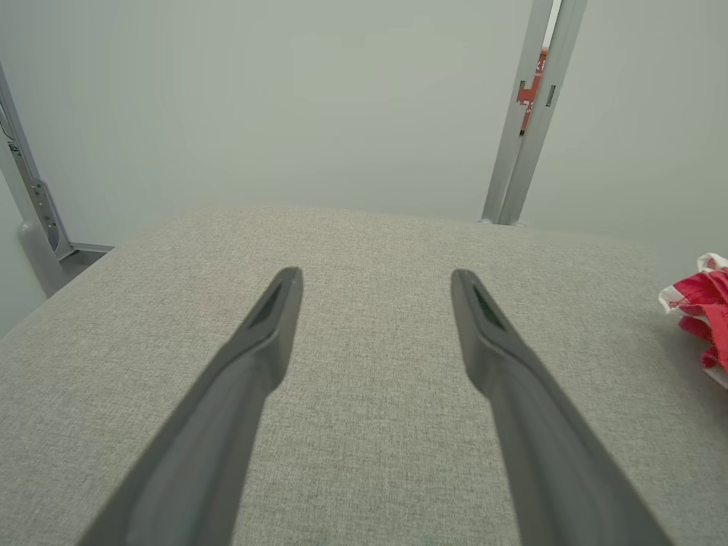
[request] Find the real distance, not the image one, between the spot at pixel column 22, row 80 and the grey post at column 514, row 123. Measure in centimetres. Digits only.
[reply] 95.4
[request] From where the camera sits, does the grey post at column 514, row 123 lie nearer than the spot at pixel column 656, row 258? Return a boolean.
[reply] false
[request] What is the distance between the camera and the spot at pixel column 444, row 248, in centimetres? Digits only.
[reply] 37.7
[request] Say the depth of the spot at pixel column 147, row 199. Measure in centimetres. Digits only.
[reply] 81.2
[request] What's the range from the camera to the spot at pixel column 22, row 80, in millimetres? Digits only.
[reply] 689
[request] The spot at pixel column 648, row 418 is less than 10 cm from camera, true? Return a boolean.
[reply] false
